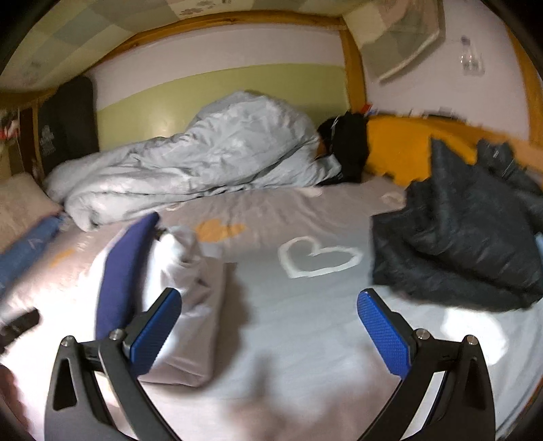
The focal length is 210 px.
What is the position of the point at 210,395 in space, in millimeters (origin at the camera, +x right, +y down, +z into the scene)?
(-56, 157, 144)

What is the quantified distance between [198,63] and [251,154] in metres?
0.68

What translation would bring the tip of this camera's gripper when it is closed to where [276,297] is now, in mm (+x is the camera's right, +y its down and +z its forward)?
(7, 52, 131)

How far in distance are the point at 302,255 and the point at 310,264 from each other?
0.03 m

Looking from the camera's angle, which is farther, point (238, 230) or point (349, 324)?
point (238, 230)

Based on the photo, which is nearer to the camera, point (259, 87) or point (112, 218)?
point (112, 218)

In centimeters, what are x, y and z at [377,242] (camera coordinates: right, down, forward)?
(14.3, 1.7, 25.1)

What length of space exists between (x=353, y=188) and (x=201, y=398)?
62.9 centimetres

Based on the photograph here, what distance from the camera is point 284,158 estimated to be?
0.65m

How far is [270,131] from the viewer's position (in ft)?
2.00

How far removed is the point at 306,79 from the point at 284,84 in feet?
0.44

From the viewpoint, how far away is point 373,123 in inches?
26.82

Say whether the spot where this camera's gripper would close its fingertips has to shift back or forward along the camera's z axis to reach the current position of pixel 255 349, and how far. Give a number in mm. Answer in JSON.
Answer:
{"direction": "forward", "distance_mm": 64}

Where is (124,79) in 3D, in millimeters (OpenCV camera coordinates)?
(-764, -784, 669)

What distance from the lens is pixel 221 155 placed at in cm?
62.0

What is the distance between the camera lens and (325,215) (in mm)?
451

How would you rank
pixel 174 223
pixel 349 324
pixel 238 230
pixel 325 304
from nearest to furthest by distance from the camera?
pixel 349 324, pixel 325 304, pixel 238 230, pixel 174 223

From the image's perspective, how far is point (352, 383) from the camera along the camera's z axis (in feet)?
0.45

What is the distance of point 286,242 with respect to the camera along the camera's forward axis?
378 mm

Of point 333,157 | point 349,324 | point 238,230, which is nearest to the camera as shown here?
point 349,324

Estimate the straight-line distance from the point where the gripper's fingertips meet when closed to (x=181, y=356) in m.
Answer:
0.10

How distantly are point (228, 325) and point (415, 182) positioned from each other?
0.32 m

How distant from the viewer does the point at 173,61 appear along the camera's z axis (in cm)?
70.8

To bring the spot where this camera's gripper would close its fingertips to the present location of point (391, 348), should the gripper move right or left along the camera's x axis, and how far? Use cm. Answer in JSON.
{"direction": "right", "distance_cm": 5.1}

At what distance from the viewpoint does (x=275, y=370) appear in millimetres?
167

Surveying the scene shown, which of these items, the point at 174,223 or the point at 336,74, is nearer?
the point at 174,223

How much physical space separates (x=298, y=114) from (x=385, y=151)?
0.34 metres
